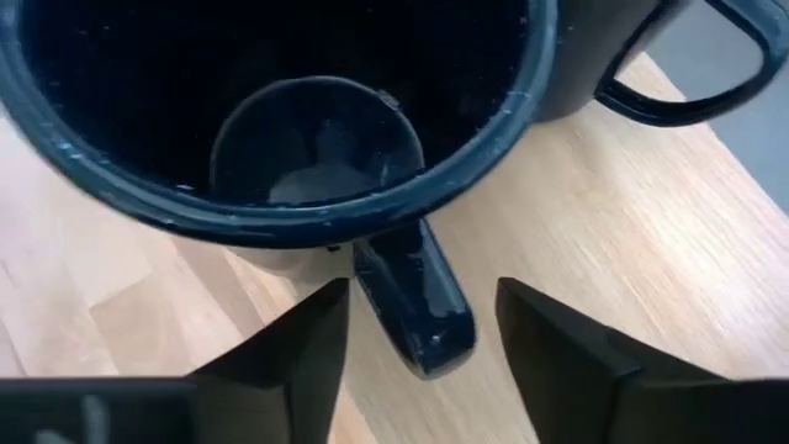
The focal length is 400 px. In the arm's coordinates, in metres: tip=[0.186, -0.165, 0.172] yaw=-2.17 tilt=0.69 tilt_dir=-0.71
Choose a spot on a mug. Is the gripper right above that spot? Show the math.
Mug: pixel (609, 28)
Where the gripper would land: (412, 311)
Error right in the image ≈ 0.056 m
Error up in the image ≈ 0.081 m
Image right, in the arm's axes = (cos(yaw), sin(yaw)) = (cos(-2.17), sin(-2.17)) = (-0.564, -0.826)
Image up, in the arm's axes = (-sin(yaw), cos(yaw)) = (0.826, -0.564)
Move = error right × image right + error up × image up = 0.056 × (-0.564, -0.826) + 0.081 × (0.826, -0.564) = (0.035, -0.092) m
New position = tip + move = (0.186, -0.165) + (0.035, -0.092) = (0.221, -0.257) m
Length of the move = √(0.035² + (-0.092)²) = 0.098 m
Lined up (within 0.02 m)? 0.098 ≥ 0.02, so no
